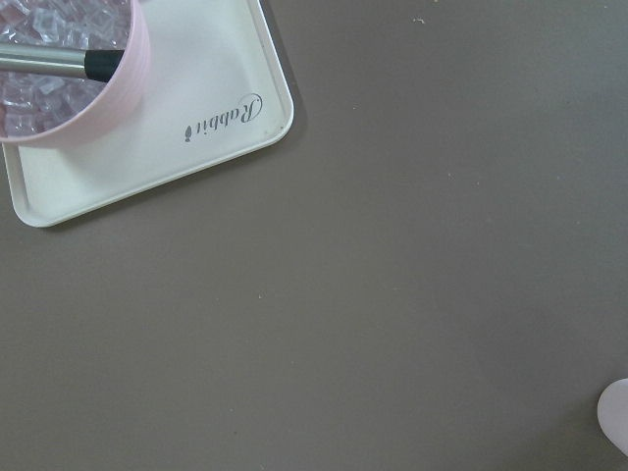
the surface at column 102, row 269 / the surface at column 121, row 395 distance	5 in
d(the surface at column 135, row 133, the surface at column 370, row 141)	9 in
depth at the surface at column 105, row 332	17 in
